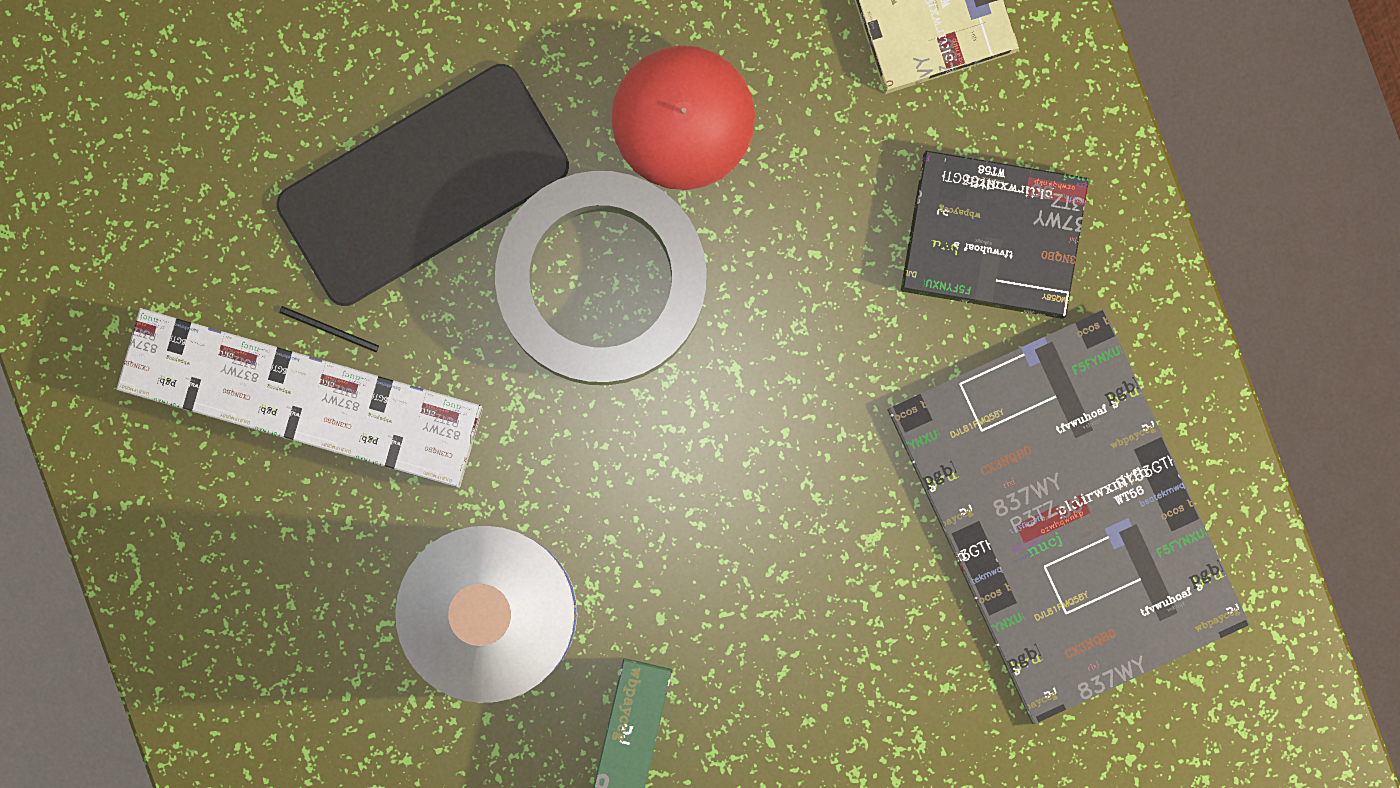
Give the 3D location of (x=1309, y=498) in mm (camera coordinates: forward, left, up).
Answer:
(3637, -405, -69)

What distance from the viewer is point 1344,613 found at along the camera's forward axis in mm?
3634

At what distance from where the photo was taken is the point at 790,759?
2.949m

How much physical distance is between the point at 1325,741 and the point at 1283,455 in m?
0.702

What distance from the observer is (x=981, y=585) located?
9.641 ft

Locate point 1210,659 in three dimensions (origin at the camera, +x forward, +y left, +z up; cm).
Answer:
(295.4, -27.6, -14.3)

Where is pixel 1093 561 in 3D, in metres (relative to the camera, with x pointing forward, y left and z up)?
(2.940, -0.212, -0.090)

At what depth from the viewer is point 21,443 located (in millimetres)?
3628

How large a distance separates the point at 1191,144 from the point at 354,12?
33.72 inches

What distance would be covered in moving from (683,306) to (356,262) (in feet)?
0.598

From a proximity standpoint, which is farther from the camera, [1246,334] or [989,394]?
[1246,334]

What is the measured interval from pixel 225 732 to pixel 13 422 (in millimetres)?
730

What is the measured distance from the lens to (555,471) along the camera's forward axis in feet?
9.690

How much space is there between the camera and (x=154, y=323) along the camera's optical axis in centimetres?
291.5

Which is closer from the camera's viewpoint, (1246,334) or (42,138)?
(42,138)

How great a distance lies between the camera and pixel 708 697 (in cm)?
295.0

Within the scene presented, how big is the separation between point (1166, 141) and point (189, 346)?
945 millimetres

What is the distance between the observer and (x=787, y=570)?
9.689 ft

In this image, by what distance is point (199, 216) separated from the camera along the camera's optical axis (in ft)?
9.699

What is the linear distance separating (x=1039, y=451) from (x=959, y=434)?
4.4 centimetres
